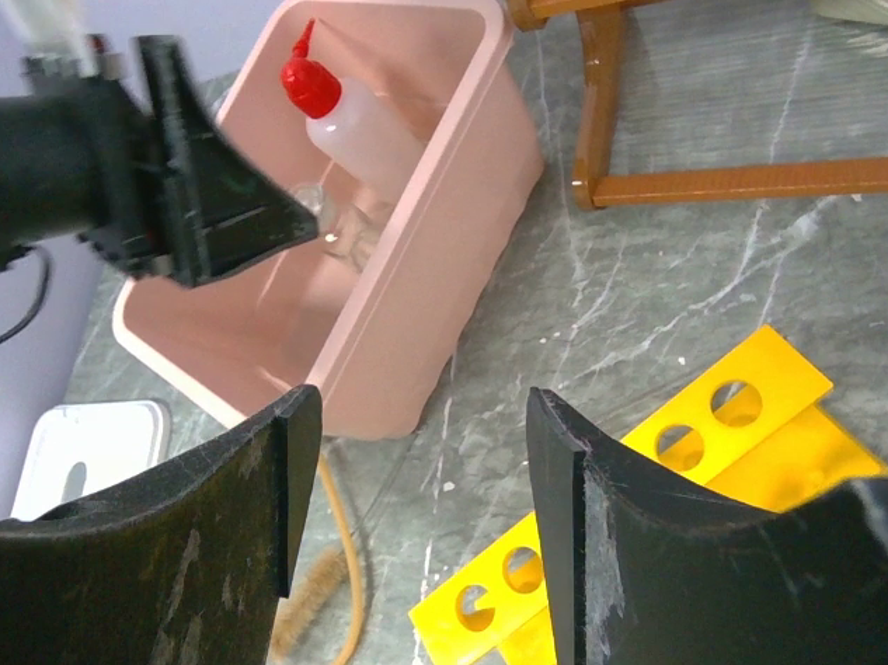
- Say left or right: where is the gripper relative to the yellow holed rack at <738, 442> in the picture?
= left
- What should the robot do to move the pink tub at <375, 345> to where the yellow holed rack at <738, 442> is? Give the distances along the camera's left/right, up/down and forward/back. I need it in cm.
= right 17.0, down 4.0 and back 9.2
